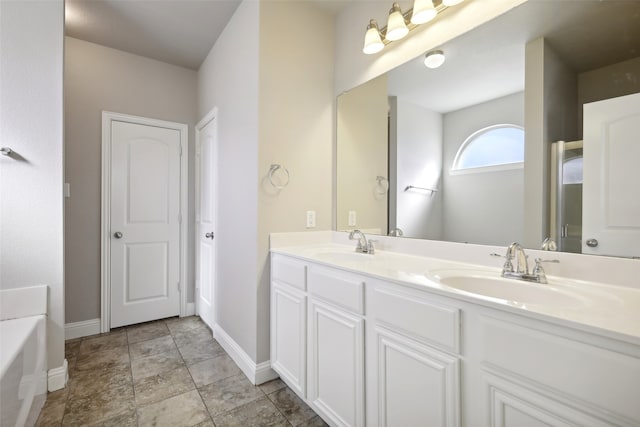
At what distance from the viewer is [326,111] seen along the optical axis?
2281 mm

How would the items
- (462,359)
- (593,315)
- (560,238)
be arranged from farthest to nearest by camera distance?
1. (560,238)
2. (462,359)
3. (593,315)

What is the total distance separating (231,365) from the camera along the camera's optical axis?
7.14 ft

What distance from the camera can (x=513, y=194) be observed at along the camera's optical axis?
1.35m

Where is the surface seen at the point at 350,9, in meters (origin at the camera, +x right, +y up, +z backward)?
(0.22, 1.49, -2.14)

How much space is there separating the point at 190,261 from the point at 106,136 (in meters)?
1.46

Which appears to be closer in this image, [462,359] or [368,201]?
[462,359]

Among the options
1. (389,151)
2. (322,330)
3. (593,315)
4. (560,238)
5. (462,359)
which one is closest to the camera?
(593,315)

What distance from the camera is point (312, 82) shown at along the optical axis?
86.5 inches

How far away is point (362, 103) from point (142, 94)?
229 cm

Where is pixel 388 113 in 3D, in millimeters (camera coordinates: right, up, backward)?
(456, 665, -1952)

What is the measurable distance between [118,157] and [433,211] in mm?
2883

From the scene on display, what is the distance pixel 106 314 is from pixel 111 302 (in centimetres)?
11

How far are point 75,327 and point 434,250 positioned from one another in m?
3.12

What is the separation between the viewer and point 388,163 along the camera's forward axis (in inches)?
77.0

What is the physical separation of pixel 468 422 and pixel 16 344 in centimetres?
195

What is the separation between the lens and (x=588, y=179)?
111cm

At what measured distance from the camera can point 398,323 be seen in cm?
114

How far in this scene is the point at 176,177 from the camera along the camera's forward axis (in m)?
3.12

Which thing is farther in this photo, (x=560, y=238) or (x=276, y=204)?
(x=276, y=204)

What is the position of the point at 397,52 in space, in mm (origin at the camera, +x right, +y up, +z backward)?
(482, 1002, -1826)

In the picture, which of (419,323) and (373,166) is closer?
(419,323)

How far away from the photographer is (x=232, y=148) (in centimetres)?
233
